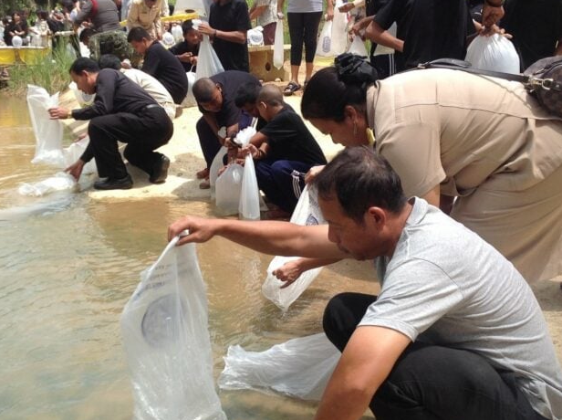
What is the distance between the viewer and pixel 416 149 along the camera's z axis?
2.11m

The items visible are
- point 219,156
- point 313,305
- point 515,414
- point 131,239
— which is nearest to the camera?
point 515,414

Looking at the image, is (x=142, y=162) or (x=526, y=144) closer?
(x=526, y=144)

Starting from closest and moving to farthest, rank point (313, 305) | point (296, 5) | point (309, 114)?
point (309, 114)
point (313, 305)
point (296, 5)

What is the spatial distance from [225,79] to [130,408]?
3283 mm

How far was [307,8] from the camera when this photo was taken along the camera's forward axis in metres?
6.68

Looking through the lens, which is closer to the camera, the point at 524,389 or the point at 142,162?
the point at 524,389

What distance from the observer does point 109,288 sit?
3.48 meters

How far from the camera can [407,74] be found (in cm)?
224

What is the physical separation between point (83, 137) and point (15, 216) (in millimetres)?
1210

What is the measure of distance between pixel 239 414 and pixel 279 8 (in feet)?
18.5

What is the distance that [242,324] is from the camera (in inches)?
120

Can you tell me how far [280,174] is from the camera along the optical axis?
4475 mm

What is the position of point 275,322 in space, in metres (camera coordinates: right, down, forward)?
(-0.02, 0.52, 3.08)

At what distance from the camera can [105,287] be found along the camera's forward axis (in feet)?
11.5

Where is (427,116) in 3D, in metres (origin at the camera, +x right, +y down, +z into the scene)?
(0.47, -0.30, 2.13)

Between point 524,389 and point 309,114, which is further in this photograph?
point 309,114

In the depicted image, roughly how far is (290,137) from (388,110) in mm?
2324

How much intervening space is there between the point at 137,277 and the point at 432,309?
238 centimetres

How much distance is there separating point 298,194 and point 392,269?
9.18 ft

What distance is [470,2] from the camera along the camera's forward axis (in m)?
4.86

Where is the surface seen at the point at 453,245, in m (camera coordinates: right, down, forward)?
(0.42, 0.08, 1.63)

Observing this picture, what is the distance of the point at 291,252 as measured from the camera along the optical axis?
2.22m
